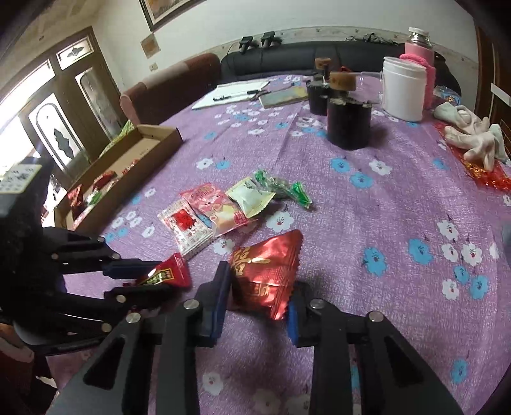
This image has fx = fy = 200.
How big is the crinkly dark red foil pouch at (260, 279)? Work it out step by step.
Actual size ≈ 4.3 cm
Opposite edges: (253, 311), (270, 237)
Size in pixels = √((270 - 253)² + (311 - 237)²) = 76 px
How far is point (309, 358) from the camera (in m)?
0.099
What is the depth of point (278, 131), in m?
0.272
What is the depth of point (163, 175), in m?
0.283
